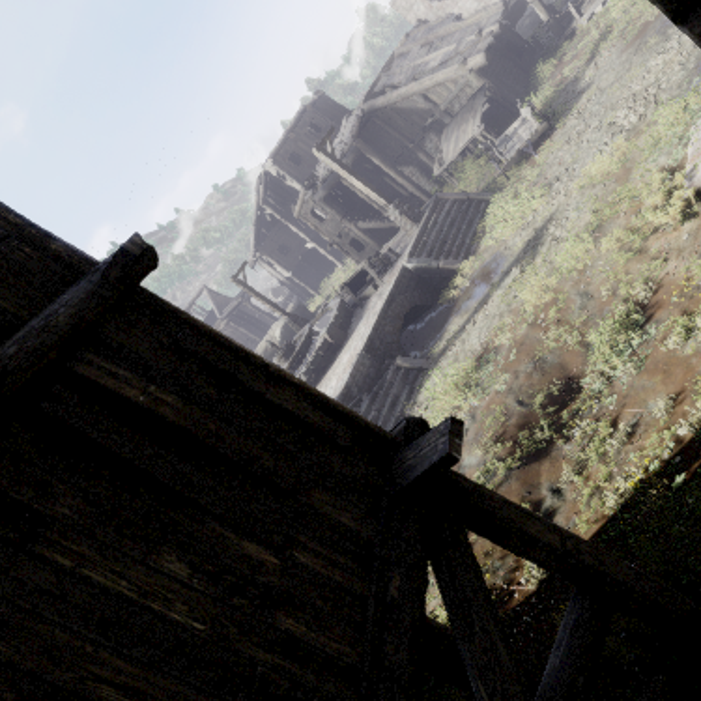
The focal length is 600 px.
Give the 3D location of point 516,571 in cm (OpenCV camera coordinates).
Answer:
(265, 356, 963)

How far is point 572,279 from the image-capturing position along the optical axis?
13730mm

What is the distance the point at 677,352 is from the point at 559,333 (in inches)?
131

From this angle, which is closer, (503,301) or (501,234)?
(503,301)

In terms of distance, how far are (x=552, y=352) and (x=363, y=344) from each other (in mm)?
6991

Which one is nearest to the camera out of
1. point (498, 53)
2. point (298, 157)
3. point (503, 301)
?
point (503, 301)

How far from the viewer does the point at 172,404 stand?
388cm

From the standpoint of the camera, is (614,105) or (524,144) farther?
(524,144)

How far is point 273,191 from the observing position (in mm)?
48430

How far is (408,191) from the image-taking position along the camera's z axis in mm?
33425

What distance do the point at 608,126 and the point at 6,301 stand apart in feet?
56.5

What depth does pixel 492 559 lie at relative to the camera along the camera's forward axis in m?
10.0

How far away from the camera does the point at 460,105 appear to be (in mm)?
28793

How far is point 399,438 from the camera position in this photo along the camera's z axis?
5304mm

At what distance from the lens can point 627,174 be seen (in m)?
14.4

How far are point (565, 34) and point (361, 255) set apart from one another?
14.3 m

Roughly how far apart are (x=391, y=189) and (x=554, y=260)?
20248 mm

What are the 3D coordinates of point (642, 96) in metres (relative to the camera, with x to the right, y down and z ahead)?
(7.47, -6.51, 16.51)

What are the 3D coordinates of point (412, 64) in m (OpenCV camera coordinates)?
(2.96, -14.07, 30.88)

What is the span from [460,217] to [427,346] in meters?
5.80

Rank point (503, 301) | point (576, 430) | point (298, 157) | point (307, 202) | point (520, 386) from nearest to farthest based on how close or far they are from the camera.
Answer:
point (576, 430) → point (520, 386) → point (503, 301) → point (307, 202) → point (298, 157)

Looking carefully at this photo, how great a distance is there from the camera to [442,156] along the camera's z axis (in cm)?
2884

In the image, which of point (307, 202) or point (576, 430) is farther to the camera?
point (307, 202)
